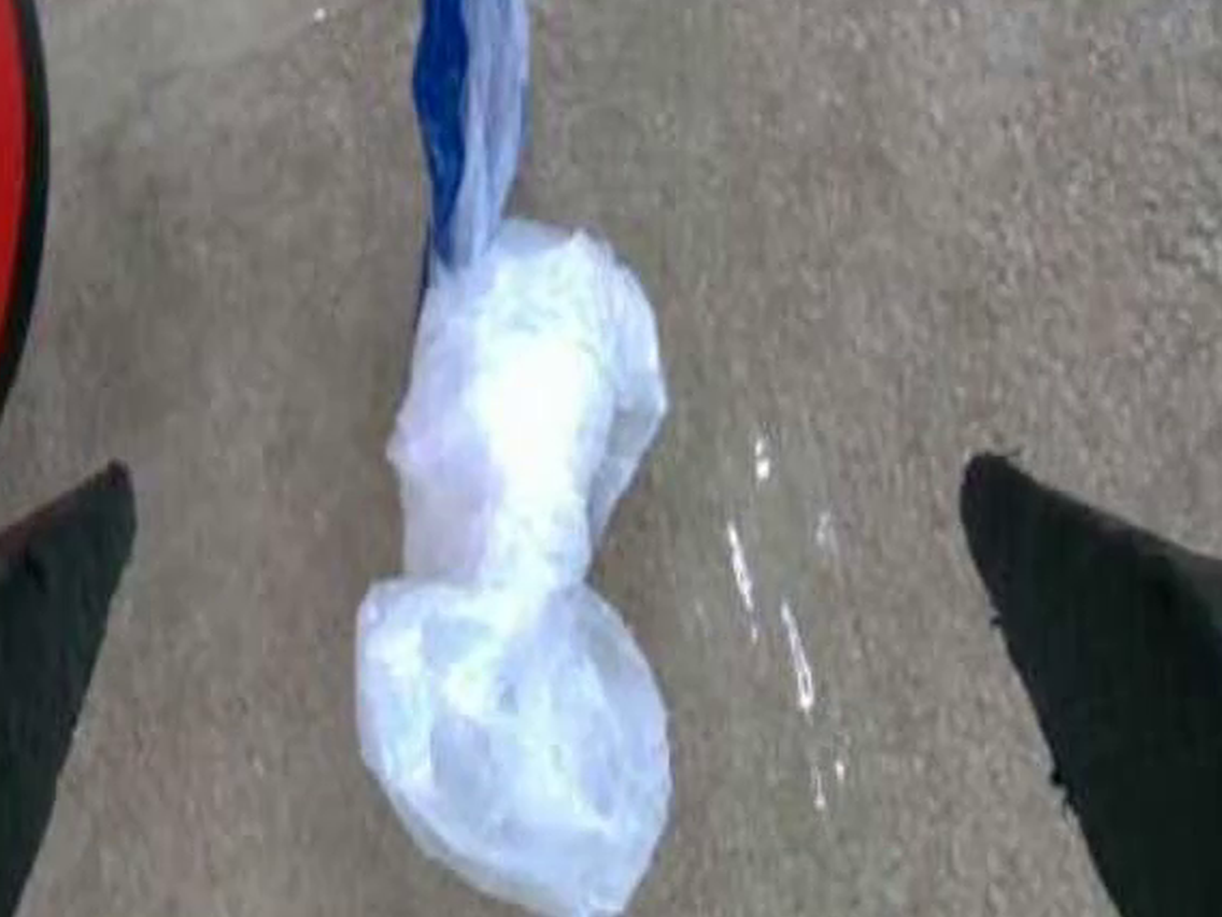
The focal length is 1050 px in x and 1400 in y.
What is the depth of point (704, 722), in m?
0.258
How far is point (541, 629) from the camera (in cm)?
22.3
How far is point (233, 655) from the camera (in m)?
0.303
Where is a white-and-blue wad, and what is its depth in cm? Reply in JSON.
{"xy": [513, 595], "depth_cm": 22.4}
